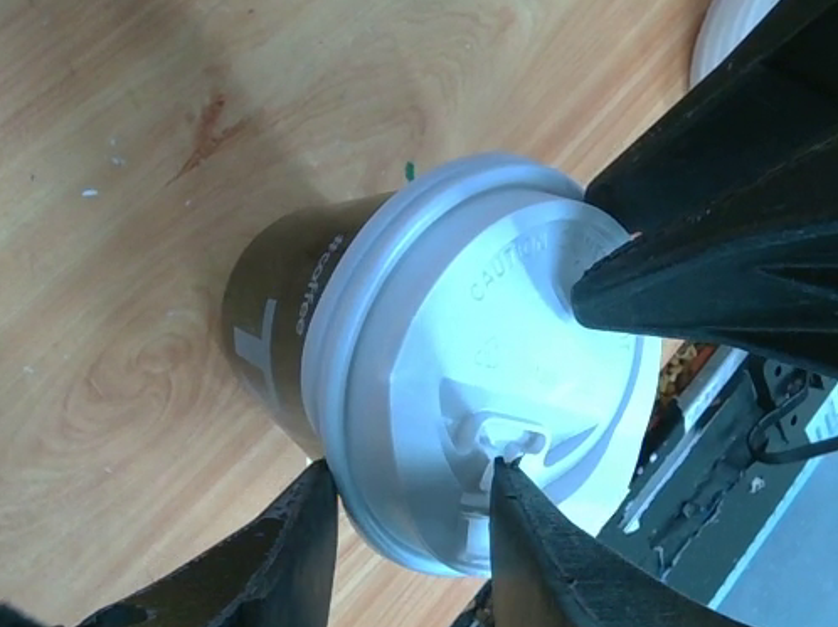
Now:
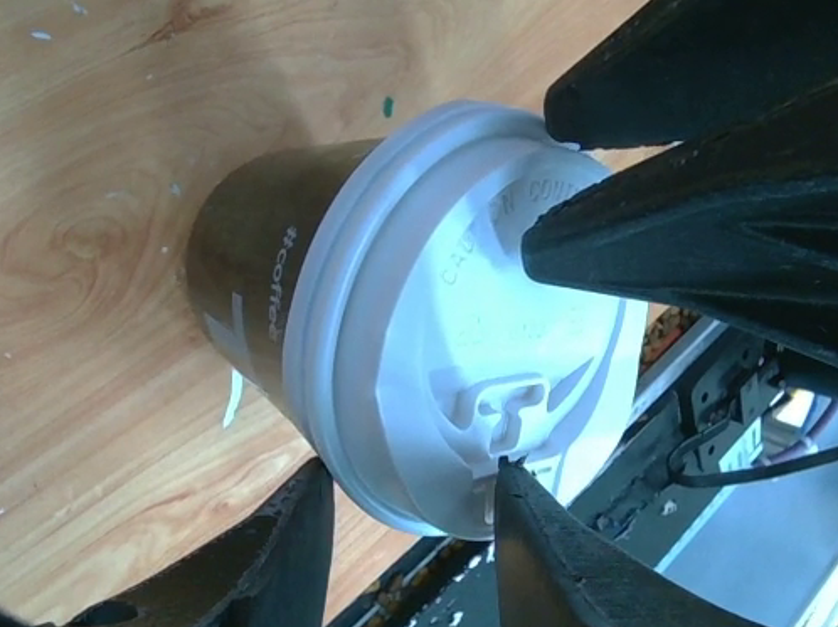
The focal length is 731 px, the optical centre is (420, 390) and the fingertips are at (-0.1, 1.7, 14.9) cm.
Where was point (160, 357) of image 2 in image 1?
[239, 444]
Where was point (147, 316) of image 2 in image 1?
[221, 410]
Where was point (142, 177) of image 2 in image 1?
[195, 292]
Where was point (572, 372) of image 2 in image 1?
[580, 433]
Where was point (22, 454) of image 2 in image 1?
[134, 551]
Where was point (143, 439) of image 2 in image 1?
[233, 519]
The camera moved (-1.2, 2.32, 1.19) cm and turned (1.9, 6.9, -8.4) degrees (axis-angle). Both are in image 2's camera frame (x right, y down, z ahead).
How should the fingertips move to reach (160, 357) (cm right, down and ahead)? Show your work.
Match in image 1: (239, 444)
Lens distortion: small
Corrected for the turn = (239, 444) rotated by (-1.9, -6.9, 8.4) degrees = (134, 436)
Parallax in y = 436 - 357 = 79 px
Pixels from centre = 436 - 390 = 46 px
Depth = (focal length × move down - pixels from centre × move ahead) / parallax = (731 × 2.32 - 46 × 1.19) / 79 = (1695.92 - 54.74) / 79 = 1641.18 / 79 = 20.8 cm
Right of the camera = (x - centre x) × depth / focal length = (160 - 420) × 20.8 / 731 = -7.4 cm
Down from the camera = (y - centre y) × depth / focal length = (357 - 390) × 20.8 / 731 = -0.9 cm
From the fingertips = (right, down, depth) - fingertips = (-7.4, -0.9, 20.8) - (-0.1, 1.7, 14.9) = (-7.3, -2.6, 5.9) cm
Between the fingers? no
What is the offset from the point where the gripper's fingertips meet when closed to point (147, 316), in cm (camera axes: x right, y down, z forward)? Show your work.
Match in image 1: (221, 410)
Lens distortion: small
Corrected for the turn = (221, 410) rotated by (-1.9, -6.9, 8.4) degrees = (120, 398)
Parallax in y = 398 - 316 = 82 px
Pixels from centre = 398 - 390 = 8 px
Depth = (focal length × move down - pixels from centre × move ahead) / parallax = (731 × 2.32 - 8 × 1.19) / 82 = (1695.92 - 9.52) / 82 = 1686.4 / 82 = 20.6 cm
Right of the camera = (x - centre x) × depth / focal length = (147 - 420) × 20.6 / 731 = -7.7 cm
Down from the camera = (y - centre y) × depth / focal length = (316 - 390) × 20.6 / 731 = -2.1 cm
From the fingertips = (right, down, depth) - fingertips = (-7.7, -2.1, 20.6) - (-0.1, 1.7, 14.9) = (-7.6, -3.8, 5.7) cm
Between the fingers? no
